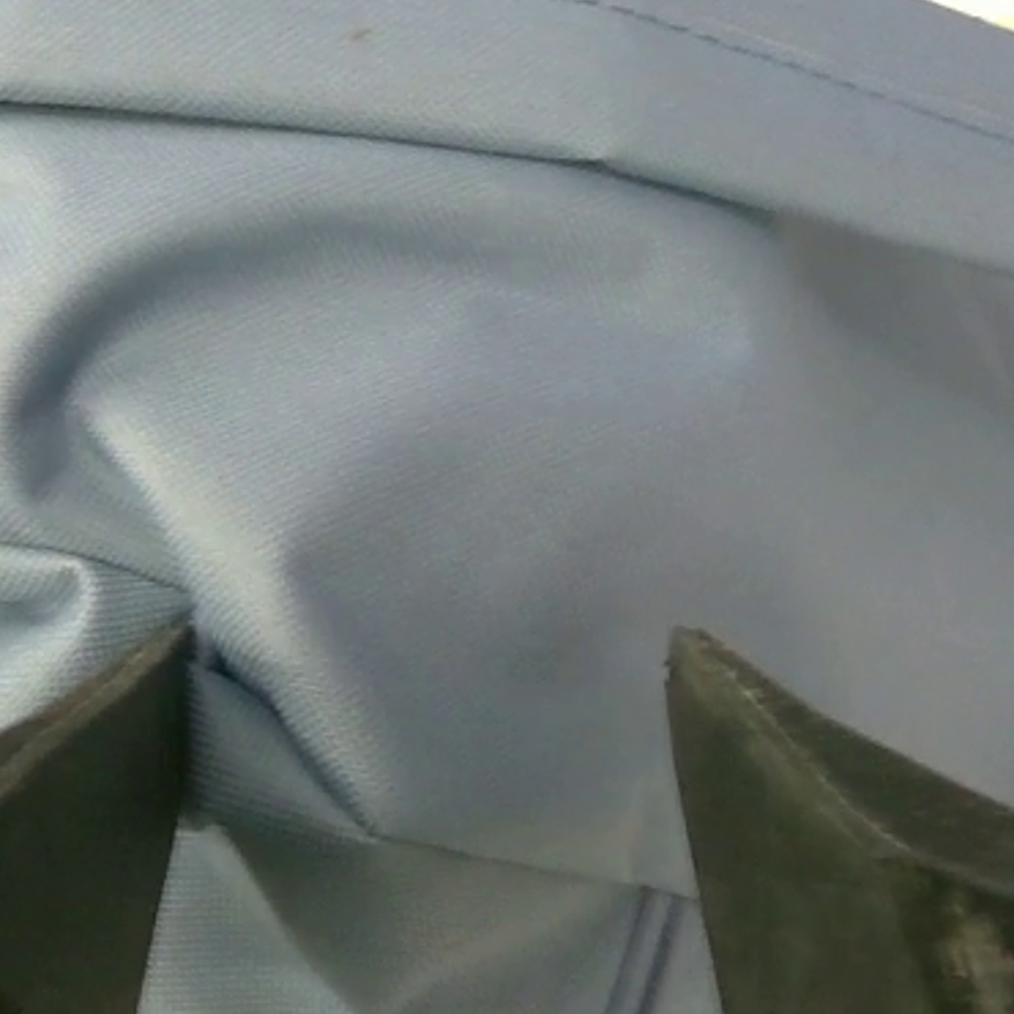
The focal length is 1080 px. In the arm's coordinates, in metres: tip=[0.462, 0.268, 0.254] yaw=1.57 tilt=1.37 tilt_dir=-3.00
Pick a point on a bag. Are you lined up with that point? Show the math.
Bag: at (435, 277)
Going straight down, the gripper lands at: (436, 656)
Error right in the image ≈ 0.016 m
Error up in the image ≈ 0.045 m
Image right, in the arm's axes = (cos(yaw), sin(yaw)) = (cos(1.57), sin(1.57)) = (0.001, 1.000)
Image up, in the arm's axes = (-sin(yaw), cos(yaw)) = (-1.000, 0.001)
Move = error right * image right + error up * image up = 0.016 * (0.001, 1.000) + 0.045 * (-1.000, 0.001) = (-0.045, 0.016) m
Target = tip + move = (0.462, 0.268) + (-0.045, 0.016) = (0.417, 0.284) m
Length of the move = sqrt((-0.045)^2 + 0.016^2) = 0.048 m
Lined up (within 0.02 m)? 0.048 >= 0.02, so no
